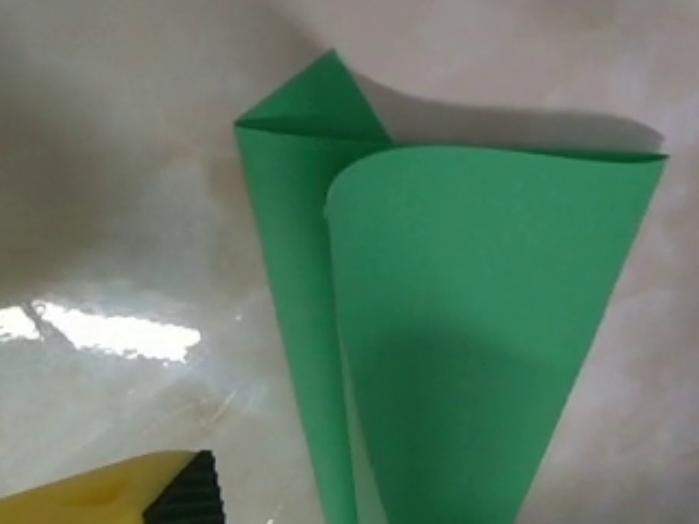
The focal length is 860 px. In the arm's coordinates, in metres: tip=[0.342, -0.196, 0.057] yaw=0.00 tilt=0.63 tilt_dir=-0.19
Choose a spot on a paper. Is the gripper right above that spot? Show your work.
Paper: at (456, 331)
Spot straight below the gripper: (301, 297)
Offset right in the image ≈ 0.024 m
Offset up in the image ≈ -0.017 m
Image right, in the arm's axes = (cos(yaw), sin(yaw)) = (cos(0.00), sin(0.00)) = (1.000, 0.000)
Image up, in the arm's axes = (-sin(yaw), cos(yaw)) = (0.000, 1.000)
Move = offset right × image right + offset up × image up = 0.024 × (1.000, 0.000) + (-0.017) × (0.000, 1.000) = (0.024, -0.017) m
New position = tip + move = (0.342, -0.196) + (0.024, -0.017) = (0.366, -0.213) m
Length of the move = √(0.024² + (-0.017)²) = 0.029 m
Lined up (within 0.02 m)? 0.029 ≥ 0.02, so no
